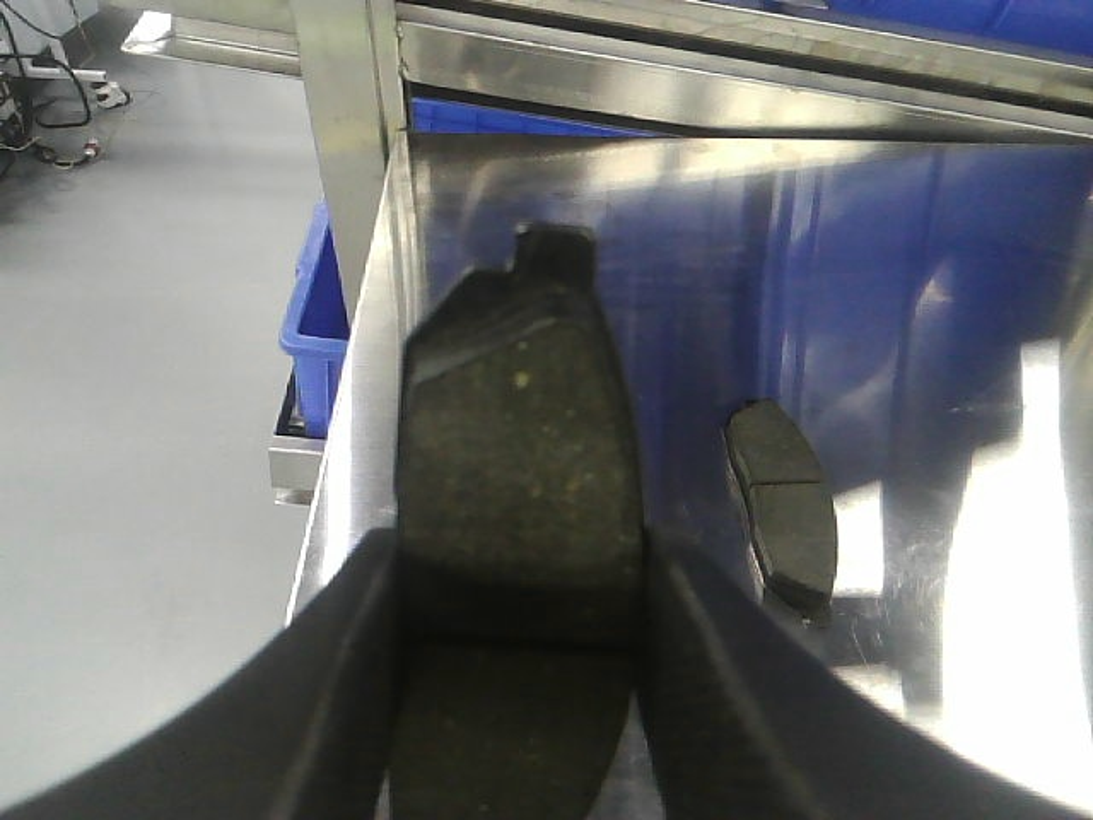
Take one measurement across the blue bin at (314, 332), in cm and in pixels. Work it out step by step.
True size ≈ 24.4 cm
Endpoints: (314, 210), (314, 436)
Size in the image = 436 − 210 = 226 px
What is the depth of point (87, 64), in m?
2.08
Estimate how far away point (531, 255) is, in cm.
10.6
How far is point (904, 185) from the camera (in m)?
0.55
